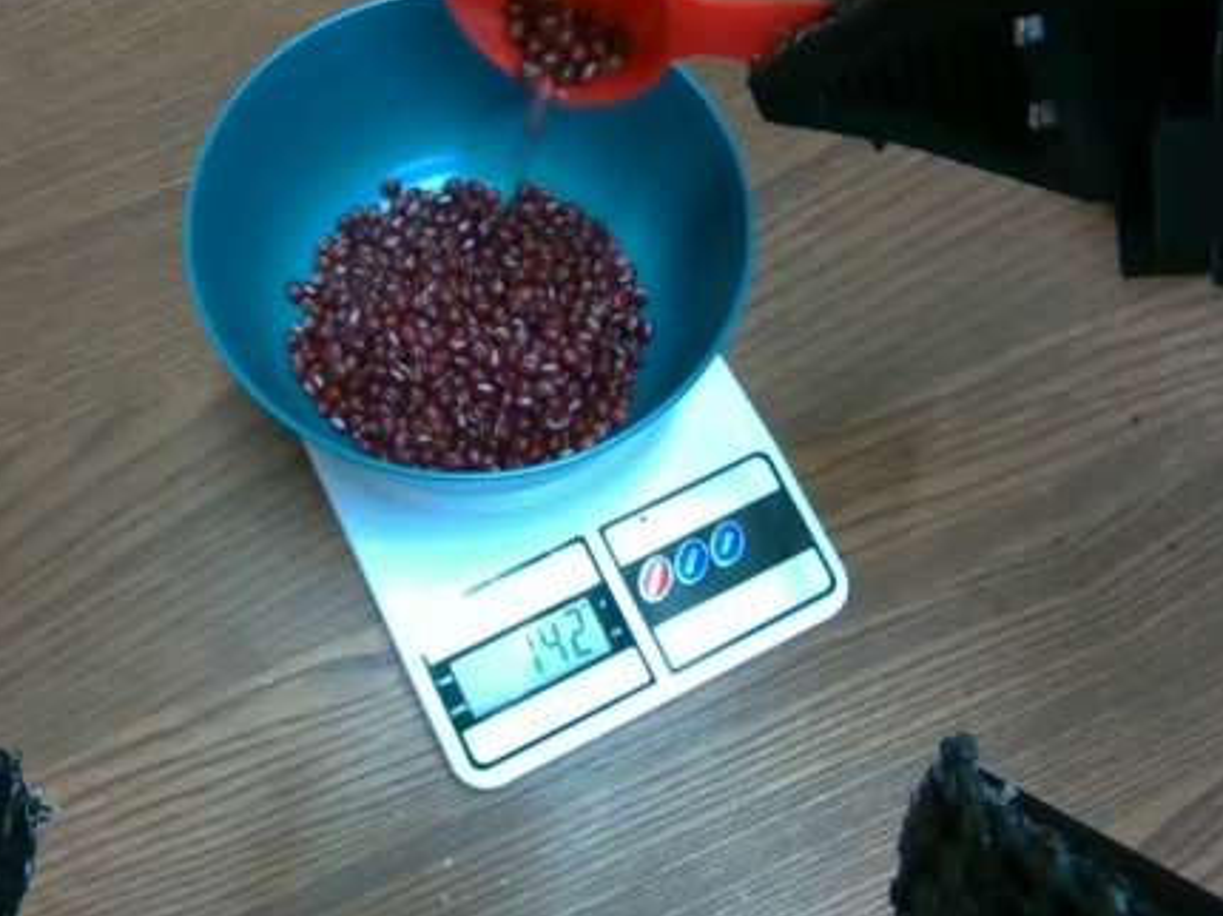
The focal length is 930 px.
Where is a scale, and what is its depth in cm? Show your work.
Location: (581, 587)
Endpoints: (387, 626), (768, 435)
Size in pixels = sqrt((768 - 387)^2 + (626 - 435)^2) = 426 px
Physical size ≈ 15.3 cm
Distance from the camera = focal length * physical size / size in pixels = 930 * 15.3 / 426 = 33.4 cm
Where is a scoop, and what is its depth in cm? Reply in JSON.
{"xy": [684, 21], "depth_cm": 21.5}
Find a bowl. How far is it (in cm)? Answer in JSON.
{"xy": [374, 103], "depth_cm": 32.3}
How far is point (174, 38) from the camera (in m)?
0.427
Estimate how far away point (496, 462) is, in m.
0.291
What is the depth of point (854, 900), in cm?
30.5
